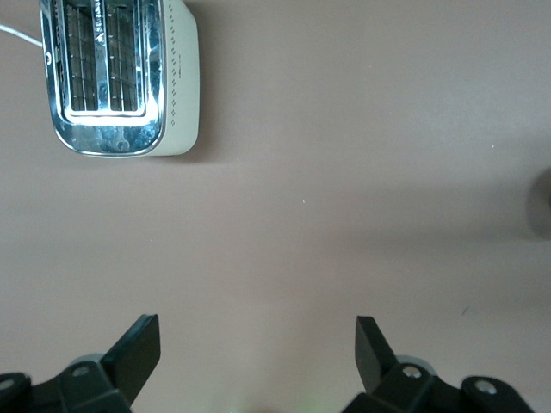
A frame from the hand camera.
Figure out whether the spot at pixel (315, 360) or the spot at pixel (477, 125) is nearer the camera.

the spot at pixel (477, 125)

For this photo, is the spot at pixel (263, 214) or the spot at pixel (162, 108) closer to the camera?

the spot at pixel (162, 108)

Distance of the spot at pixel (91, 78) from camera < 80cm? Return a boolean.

true

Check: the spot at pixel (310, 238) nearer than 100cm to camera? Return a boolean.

true

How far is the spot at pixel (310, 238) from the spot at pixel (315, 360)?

25.2cm

